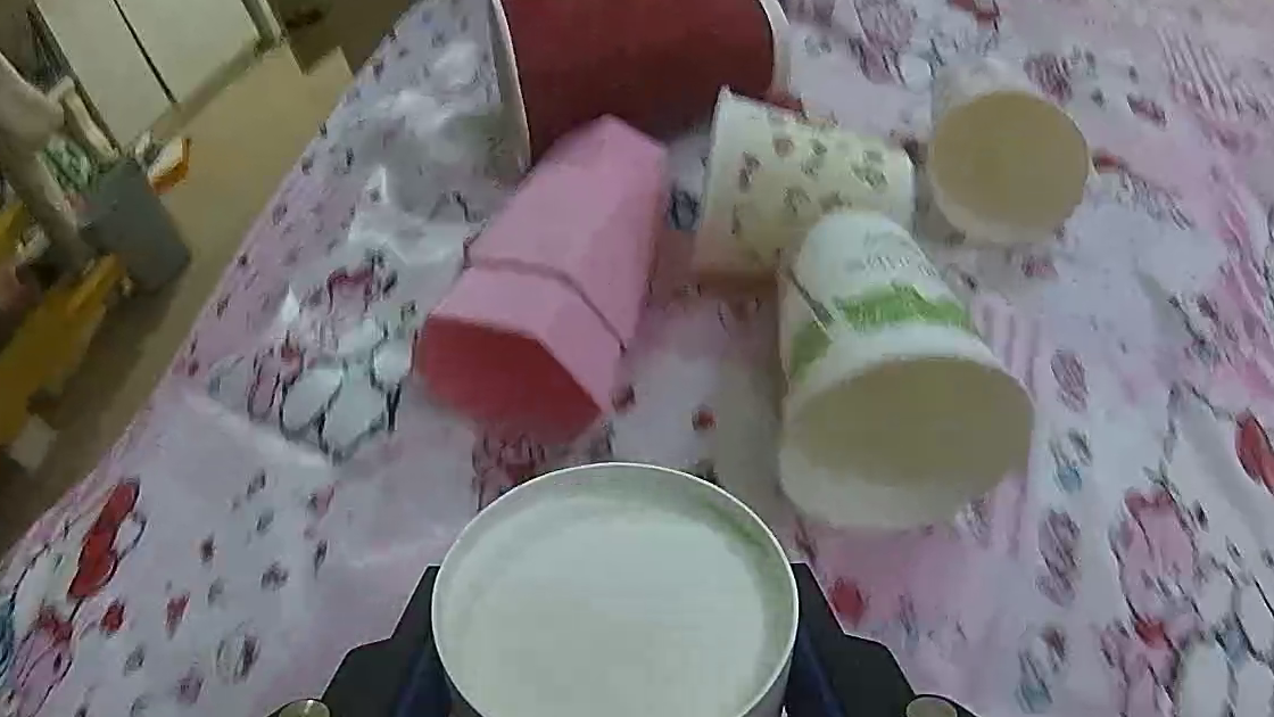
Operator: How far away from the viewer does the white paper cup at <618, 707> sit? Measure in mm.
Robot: The white paper cup at <618, 707> sits about 89 mm away.
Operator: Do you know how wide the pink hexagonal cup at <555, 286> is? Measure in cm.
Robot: I'd estimate 6.1 cm.
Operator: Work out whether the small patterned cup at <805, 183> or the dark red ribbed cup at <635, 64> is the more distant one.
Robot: The dark red ribbed cup, by depth.
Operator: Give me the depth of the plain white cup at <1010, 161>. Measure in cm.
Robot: That's 23.0 cm.
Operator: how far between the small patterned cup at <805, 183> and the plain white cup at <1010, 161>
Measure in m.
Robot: 0.095 m
